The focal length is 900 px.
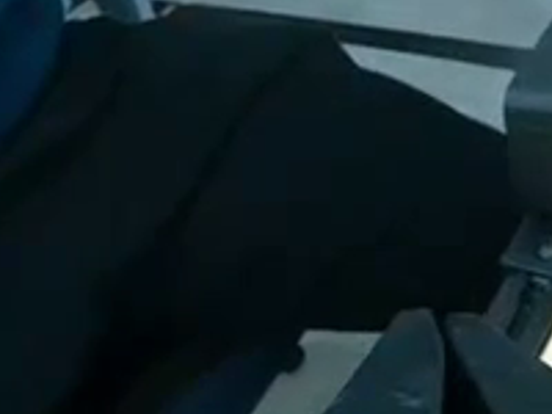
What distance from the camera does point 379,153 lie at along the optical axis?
584 millimetres

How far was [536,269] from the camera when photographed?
26.0 cm

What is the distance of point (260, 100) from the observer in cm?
61.5

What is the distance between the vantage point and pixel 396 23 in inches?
73.70

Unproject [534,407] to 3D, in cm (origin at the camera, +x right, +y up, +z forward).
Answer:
(2.3, -1.7, 7.6)

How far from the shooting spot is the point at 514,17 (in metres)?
1.762

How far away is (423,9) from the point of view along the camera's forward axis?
1.884m

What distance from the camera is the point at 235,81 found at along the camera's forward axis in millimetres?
627

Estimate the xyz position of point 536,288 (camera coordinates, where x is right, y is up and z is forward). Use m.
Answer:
(0.077, -0.024, 0.257)

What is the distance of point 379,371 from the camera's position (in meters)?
0.086

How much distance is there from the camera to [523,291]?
257 millimetres

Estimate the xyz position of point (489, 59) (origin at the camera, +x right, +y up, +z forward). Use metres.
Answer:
(0.412, 0.283, 1.688)
